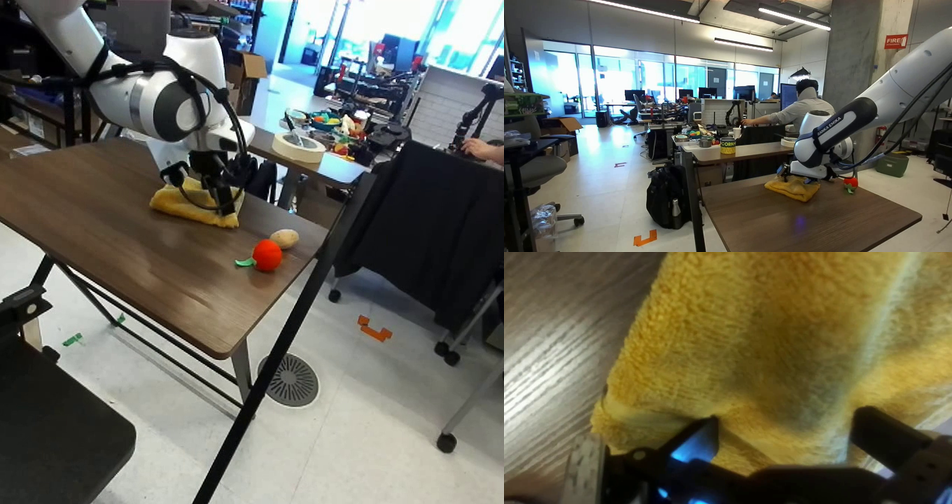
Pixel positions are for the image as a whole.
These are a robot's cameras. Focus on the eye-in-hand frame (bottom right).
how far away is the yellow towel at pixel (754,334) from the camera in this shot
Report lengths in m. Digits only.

0.12

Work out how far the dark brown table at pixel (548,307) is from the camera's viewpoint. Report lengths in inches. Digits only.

4

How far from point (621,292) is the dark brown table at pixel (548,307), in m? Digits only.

0.03

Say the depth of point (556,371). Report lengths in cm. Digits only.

12

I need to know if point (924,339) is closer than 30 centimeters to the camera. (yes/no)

Yes

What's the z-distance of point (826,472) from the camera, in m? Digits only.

0.09

